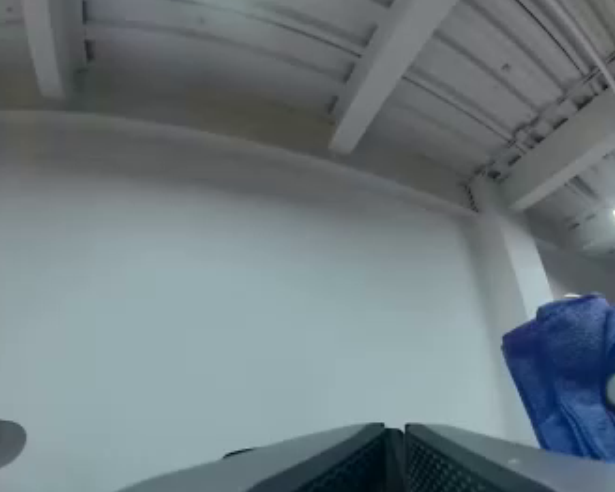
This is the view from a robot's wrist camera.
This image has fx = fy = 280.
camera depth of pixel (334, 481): 5.2 cm
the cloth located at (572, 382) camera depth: 11.0 cm
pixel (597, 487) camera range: 2.4 cm
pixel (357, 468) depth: 5.9 cm
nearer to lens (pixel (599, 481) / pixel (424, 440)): Pixel (599, 481)
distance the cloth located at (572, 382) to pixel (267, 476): 18.1 cm
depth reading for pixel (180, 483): 4.6 cm
